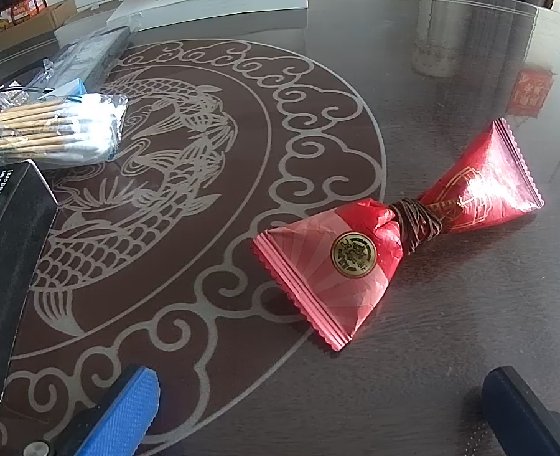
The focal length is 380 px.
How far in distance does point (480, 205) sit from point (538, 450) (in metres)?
0.094

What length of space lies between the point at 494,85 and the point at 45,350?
30.8 centimetres

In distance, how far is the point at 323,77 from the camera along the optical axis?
23.8 centimetres

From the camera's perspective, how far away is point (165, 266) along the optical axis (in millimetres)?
149

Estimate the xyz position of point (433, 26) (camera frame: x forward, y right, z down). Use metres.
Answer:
(0.308, 0.139, -0.195)

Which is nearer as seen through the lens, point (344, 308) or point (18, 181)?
point (344, 308)

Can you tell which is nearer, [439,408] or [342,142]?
[439,408]

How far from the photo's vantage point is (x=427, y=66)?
0.816 feet

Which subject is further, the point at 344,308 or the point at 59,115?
the point at 59,115

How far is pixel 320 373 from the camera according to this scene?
0.381 feet

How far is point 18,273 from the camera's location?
0.463ft

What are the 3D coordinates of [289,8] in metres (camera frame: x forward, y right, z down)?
(0.344, 0.005, -0.223)

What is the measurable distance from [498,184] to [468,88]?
0.126 metres

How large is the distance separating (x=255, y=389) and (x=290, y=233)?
0.052 m

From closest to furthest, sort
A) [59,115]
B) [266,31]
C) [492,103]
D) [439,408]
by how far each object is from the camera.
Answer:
[439,408], [59,115], [492,103], [266,31]

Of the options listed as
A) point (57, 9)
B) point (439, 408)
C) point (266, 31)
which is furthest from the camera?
point (57, 9)

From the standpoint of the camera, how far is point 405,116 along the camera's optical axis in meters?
0.205

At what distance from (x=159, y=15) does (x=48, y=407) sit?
1.194 ft

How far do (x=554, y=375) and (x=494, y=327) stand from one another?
3.0 cm

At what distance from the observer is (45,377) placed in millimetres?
120

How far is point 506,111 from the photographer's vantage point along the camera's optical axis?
20.9cm

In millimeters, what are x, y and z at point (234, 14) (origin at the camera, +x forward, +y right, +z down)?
(348, -51, -219)

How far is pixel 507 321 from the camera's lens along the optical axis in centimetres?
12.0
